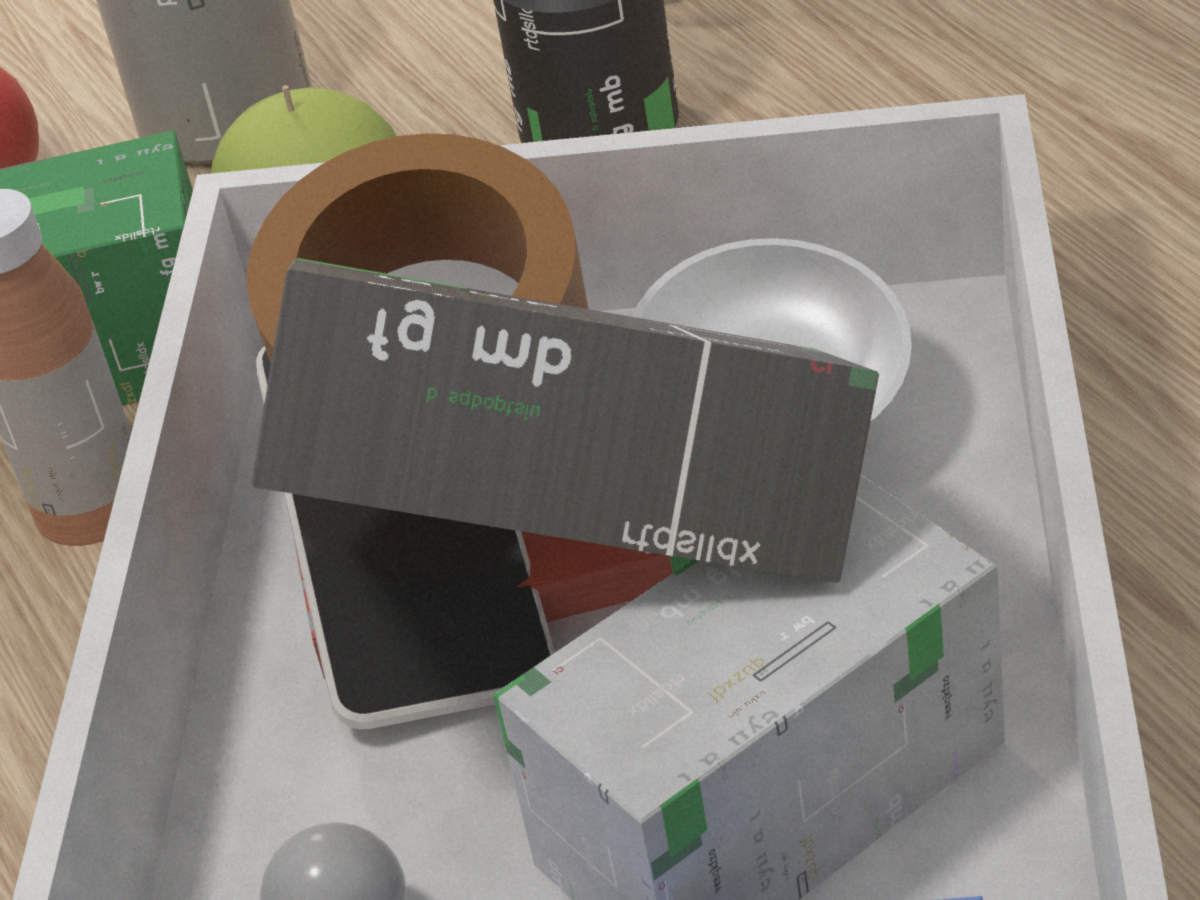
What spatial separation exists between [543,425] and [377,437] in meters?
0.04

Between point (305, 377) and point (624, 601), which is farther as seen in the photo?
point (624, 601)

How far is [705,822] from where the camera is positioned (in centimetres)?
66.6

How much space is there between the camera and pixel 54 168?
92.8 centimetres

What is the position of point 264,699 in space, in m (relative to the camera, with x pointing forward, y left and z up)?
(0.805, 0.109, -0.081)

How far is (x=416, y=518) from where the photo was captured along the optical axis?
2.670ft

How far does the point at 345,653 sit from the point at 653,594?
0.408ft

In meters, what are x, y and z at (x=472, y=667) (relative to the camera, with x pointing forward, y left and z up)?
(0.785, 0.040, -0.069)

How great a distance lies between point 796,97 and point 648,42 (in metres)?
0.08

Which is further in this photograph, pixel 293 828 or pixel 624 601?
pixel 624 601

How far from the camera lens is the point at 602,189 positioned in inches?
35.26

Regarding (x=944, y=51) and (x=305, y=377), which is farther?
(x=944, y=51)

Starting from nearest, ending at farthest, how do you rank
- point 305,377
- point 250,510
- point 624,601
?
point 305,377 < point 624,601 < point 250,510

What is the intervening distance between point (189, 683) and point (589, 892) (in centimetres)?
17.2

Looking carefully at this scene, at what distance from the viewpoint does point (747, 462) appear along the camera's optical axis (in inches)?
27.09

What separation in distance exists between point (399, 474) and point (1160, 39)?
47.9 cm

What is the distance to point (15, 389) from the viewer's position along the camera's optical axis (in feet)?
2.72

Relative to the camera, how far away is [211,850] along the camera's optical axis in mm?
760

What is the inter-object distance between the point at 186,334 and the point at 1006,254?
0.964ft

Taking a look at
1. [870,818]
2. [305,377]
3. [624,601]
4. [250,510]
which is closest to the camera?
[305,377]

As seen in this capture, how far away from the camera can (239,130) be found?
942mm

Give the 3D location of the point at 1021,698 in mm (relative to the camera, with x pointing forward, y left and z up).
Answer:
(762, -129, -76)

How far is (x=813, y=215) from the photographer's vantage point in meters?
0.90
